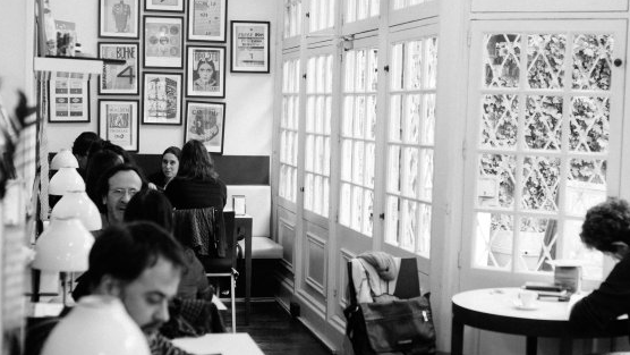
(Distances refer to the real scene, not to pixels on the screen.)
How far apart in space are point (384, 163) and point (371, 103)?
568 mm

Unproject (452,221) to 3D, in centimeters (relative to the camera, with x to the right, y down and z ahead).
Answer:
(77, 25, 567)

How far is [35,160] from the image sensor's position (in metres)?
5.16

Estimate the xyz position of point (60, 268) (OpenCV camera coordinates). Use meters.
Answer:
(-0.75, 0.27, 3.00)

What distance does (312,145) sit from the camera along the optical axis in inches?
340

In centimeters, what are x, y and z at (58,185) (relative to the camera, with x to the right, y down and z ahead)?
(-125, 4, 500)

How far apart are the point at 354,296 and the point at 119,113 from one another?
491cm

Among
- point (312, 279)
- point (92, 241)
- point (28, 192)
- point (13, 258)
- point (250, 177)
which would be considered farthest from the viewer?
point (250, 177)

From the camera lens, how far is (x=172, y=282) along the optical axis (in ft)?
8.56

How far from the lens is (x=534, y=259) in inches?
219

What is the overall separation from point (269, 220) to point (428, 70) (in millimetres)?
4513

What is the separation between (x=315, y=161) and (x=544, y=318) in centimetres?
398

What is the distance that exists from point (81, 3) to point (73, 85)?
77 centimetres

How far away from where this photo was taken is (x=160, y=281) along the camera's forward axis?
8.50 ft

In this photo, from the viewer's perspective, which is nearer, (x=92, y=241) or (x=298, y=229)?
(x=92, y=241)

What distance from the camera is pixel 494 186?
563cm

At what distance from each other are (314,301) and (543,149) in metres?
3.36

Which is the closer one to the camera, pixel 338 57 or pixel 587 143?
pixel 587 143

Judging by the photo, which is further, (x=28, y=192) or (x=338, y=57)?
(x=338, y=57)

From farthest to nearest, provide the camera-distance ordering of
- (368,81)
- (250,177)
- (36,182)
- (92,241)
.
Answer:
(250,177)
(368,81)
(36,182)
(92,241)

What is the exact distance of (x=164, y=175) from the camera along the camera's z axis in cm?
913

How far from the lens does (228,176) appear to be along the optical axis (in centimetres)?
1006

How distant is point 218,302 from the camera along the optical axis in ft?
15.6
